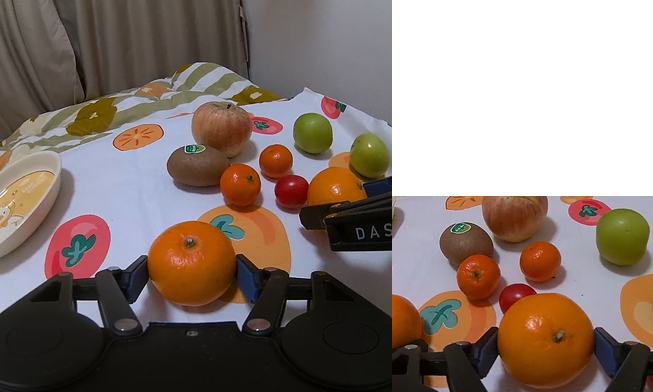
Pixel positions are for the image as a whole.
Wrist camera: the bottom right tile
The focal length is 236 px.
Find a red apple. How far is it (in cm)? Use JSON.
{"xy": [514, 210], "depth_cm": 21.6}
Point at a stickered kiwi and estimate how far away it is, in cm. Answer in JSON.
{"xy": [466, 245], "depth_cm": 21.4}
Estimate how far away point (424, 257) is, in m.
0.257
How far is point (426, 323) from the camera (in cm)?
19.2
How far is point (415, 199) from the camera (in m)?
0.380
